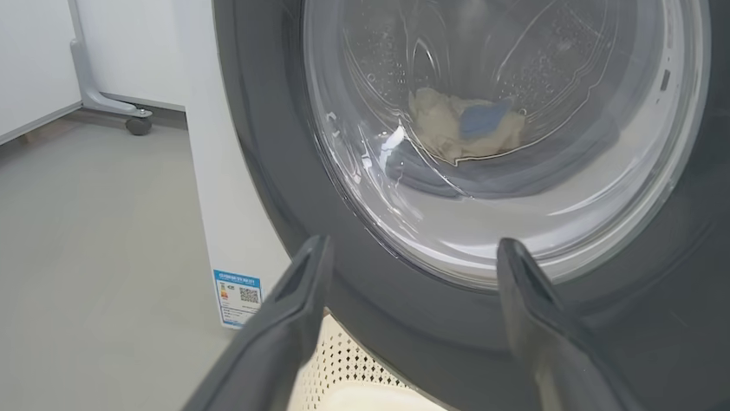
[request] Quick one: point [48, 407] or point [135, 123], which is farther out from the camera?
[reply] Point [135, 123].
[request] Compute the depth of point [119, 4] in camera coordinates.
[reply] Around 120.3 cm.
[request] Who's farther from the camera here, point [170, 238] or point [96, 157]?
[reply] Point [96, 157].
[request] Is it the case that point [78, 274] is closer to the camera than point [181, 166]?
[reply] Yes.
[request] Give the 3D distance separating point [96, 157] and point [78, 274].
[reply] Around 49.1 cm.
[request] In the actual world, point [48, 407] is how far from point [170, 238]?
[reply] Around 37.6 cm.
